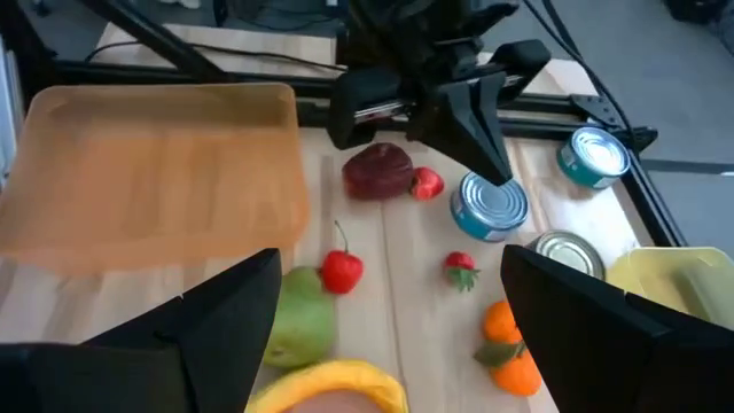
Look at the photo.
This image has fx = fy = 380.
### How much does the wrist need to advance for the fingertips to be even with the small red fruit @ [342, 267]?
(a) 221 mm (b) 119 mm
a

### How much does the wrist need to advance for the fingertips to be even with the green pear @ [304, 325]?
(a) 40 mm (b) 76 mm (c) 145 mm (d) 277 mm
c

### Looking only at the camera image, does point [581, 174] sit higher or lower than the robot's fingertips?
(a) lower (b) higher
b

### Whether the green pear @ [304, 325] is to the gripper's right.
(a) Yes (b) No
b

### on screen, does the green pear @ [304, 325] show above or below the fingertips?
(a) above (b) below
b

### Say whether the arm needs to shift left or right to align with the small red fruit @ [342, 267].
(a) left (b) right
a

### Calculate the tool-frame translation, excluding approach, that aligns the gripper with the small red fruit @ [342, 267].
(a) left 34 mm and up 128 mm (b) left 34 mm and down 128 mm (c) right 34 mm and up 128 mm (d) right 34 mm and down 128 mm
b

